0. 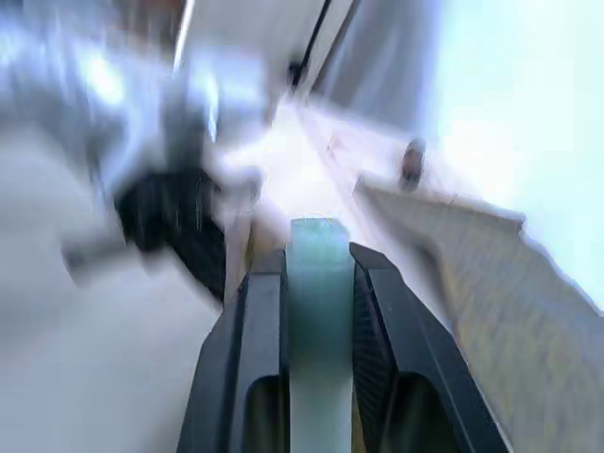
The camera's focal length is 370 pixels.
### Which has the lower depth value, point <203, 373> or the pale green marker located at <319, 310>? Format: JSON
{"value": "point <203, 373>"}

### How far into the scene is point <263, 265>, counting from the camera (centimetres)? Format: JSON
{"value_cm": 8.6}

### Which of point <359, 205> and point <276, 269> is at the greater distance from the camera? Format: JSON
{"value": "point <359, 205>"}

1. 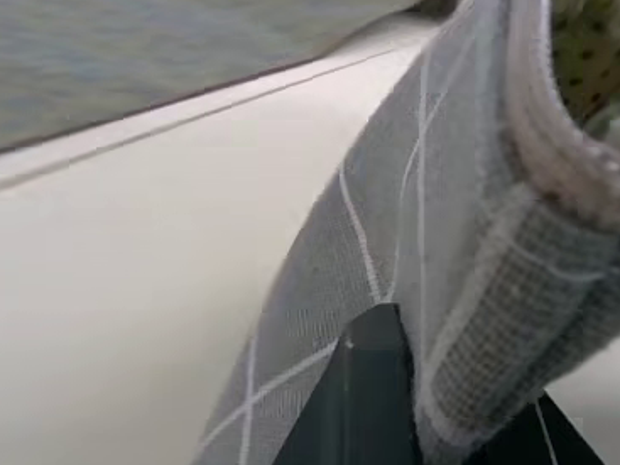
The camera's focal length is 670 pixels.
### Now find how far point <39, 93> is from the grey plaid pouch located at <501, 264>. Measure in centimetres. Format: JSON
{"value_cm": 30.7}

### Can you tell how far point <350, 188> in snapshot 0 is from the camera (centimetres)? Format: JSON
{"value_cm": 50.6}

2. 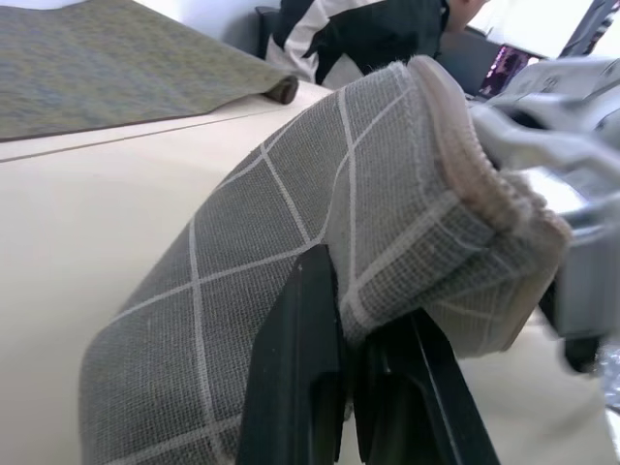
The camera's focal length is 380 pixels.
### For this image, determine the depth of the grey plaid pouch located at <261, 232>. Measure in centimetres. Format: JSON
{"value_cm": 10.9}

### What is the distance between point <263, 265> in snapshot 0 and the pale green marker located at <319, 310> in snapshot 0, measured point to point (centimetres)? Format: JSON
{"value_cm": 1.6}

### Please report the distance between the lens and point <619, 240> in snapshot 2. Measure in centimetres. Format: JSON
{"value_cm": 8.4}

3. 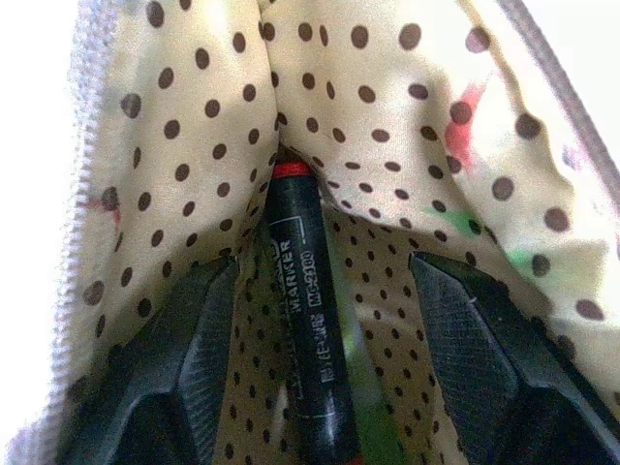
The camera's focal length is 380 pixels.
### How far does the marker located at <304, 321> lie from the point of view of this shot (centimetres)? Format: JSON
{"value_cm": 13.1}

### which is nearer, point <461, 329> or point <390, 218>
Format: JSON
{"value": "point <461, 329>"}

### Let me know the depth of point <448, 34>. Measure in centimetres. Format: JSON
{"value_cm": 6.4}

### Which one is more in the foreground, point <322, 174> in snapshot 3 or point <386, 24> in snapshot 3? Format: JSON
{"value": "point <386, 24> in snapshot 3"}

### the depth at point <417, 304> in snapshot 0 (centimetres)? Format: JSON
{"value_cm": 7.1}

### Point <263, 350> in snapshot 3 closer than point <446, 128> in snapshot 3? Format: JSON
{"value": false}

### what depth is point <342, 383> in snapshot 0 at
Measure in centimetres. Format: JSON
{"value_cm": 8.7}

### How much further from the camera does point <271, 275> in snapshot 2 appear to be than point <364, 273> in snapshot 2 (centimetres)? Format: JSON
{"value_cm": 3.7}

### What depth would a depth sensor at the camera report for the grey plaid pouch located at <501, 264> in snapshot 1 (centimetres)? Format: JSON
{"value_cm": 5.4}

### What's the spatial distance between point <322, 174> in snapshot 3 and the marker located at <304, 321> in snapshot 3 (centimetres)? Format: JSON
{"value_cm": 5.0}

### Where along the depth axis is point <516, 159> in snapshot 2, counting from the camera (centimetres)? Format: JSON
{"value_cm": 12.1}

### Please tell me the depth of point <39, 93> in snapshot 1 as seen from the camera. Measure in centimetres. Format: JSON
{"value_cm": 32.0}

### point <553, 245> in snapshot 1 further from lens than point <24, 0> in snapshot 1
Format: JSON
{"value": false}

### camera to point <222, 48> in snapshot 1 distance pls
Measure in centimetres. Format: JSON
{"value_cm": 39.0}

